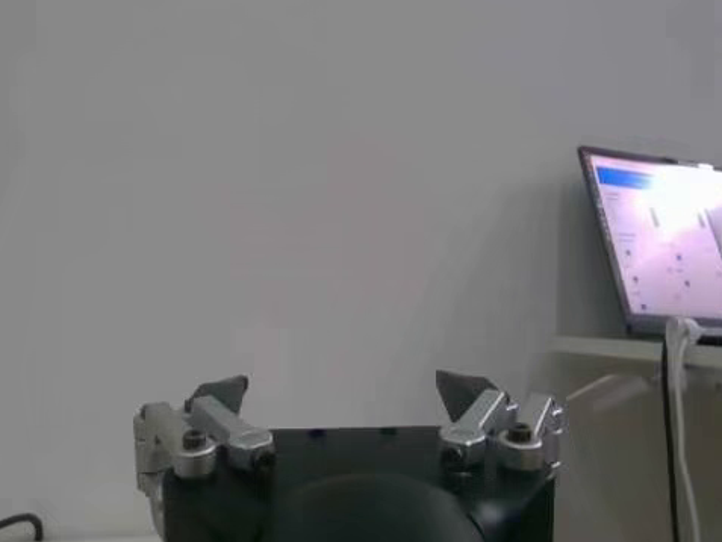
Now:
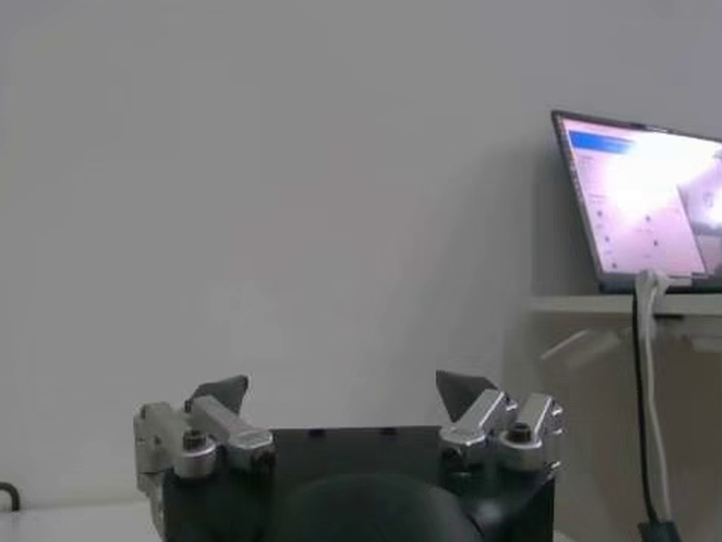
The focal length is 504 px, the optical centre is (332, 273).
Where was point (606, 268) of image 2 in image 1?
[634, 310]
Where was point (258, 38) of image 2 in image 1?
[284, 78]
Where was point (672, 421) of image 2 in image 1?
[706, 469]
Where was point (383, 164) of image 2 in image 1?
[406, 201]
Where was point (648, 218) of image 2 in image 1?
[679, 257]
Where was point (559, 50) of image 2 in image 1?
[586, 85]
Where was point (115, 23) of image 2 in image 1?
[148, 66]
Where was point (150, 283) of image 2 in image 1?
[174, 319]
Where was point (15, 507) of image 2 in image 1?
[38, 538]
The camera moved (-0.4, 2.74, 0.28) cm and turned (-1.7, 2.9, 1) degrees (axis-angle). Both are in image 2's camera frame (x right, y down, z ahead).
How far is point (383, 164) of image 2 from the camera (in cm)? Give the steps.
Same point in image 1: (406, 201)
Lens distortion: small
With the camera's turn undone = (406, 201) rotated by (1.7, -2.9, -1) degrees = (379, 185)
Disparity in y = 185 - 164 = 21 px
Pixels from centre = 185 - 273 = -88 px
Depth = (focal length * move down - pixels from centre * move ahead) / disparity = (504 * 2.74 - (-88) * 0.28) / 21 = (1380.96 - (-24.64)) / 21 = 1405.6 / 21 = 66.9 cm
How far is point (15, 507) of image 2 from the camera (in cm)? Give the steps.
Same point in image 1: (38, 538)
Lens distortion: small
With the camera's turn undone = (38, 538) rotated by (1.7, -2.9, -1) degrees = (12, 532)
Disparity in y = 532 - 507 = 25 px
Pixels from centre = 532 - 273 = 259 px
Depth = (focal length * move down - pixels from centre * move ahead) / disparity = (504 * 2.74 - 259 * 0.28) / 25 = (1380.96 - 72.52) / 25 = 1308.44 / 25 = 52.3 cm
